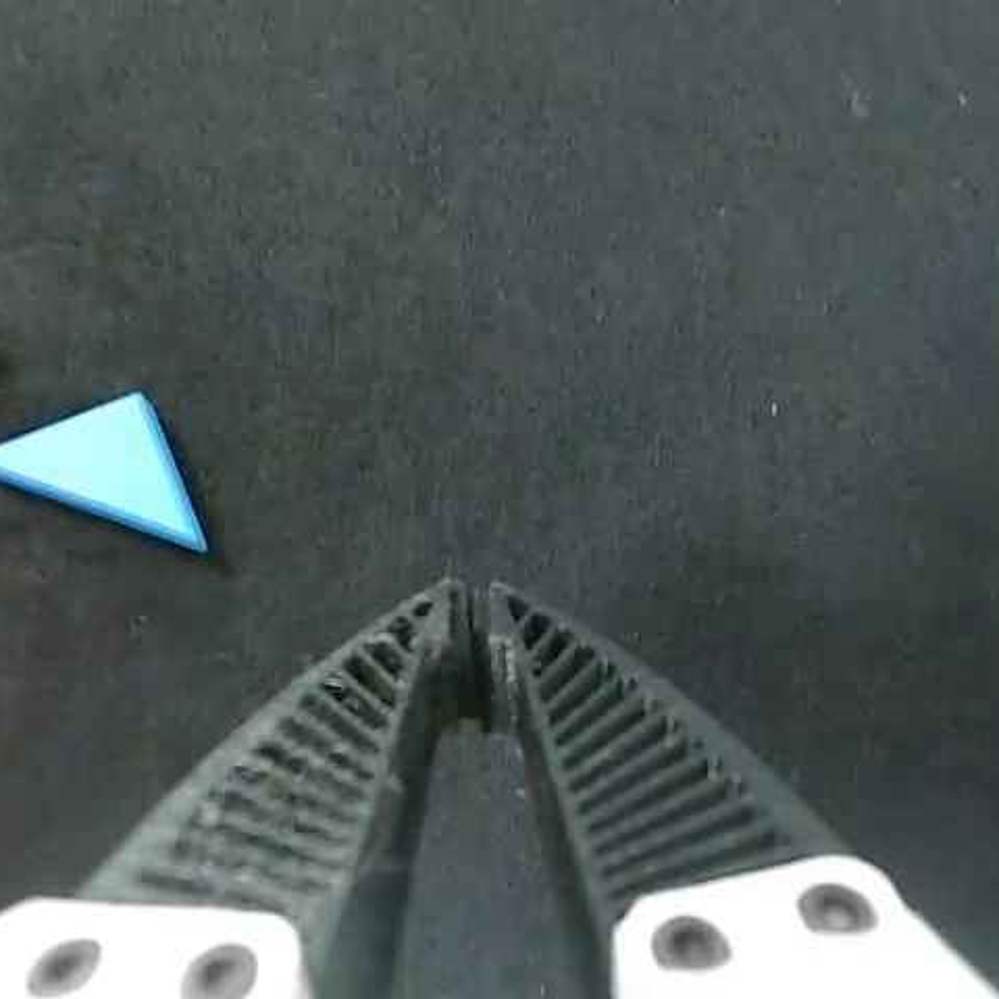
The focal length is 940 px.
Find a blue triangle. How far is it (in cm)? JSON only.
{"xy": [103, 463], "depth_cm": 18.2}
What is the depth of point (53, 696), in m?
0.175
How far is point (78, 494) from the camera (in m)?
0.181
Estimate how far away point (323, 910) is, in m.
0.079
